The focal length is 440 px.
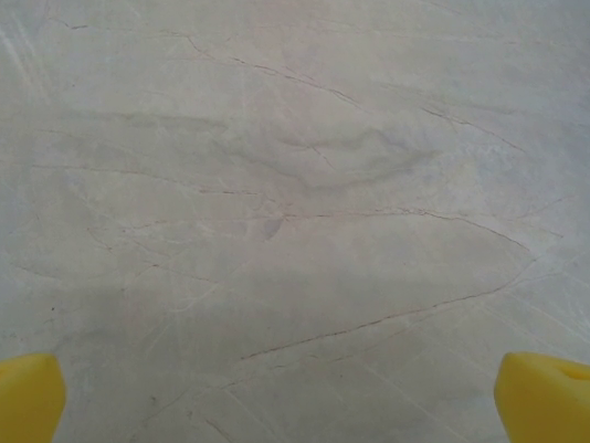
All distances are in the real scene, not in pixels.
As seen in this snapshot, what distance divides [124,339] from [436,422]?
104 millimetres

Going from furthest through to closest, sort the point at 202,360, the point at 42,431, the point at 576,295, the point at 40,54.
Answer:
the point at 40,54
the point at 576,295
the point at 202,360
the point at 42,431

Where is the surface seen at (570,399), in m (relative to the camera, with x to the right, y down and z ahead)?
(0.046, 0.029, 0.074)

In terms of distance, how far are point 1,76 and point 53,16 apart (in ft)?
0.191

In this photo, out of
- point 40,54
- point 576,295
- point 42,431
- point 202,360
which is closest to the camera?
point 42,431

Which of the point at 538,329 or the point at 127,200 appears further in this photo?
the point at 127,200

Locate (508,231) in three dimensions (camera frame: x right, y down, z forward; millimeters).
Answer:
(86, 4, 178)

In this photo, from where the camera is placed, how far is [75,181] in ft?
0.591

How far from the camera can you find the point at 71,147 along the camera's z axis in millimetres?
191

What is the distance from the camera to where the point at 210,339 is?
0.478 ft

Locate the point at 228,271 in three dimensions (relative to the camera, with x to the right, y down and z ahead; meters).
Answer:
(-0.025, 0.018, 0.161)

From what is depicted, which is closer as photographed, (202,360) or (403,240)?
(202,360)

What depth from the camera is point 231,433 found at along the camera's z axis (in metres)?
0.130

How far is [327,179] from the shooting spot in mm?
188

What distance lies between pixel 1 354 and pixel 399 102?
0.199m

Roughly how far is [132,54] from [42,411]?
20.0 centimetres

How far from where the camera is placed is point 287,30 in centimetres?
25.0

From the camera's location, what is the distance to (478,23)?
26.4 cm

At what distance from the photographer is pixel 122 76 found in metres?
0.220

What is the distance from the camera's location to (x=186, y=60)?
230 millimetres

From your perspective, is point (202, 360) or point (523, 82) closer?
point (202, 360)

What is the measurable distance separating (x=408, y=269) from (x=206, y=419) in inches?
3.48

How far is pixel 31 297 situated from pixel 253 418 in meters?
0.089
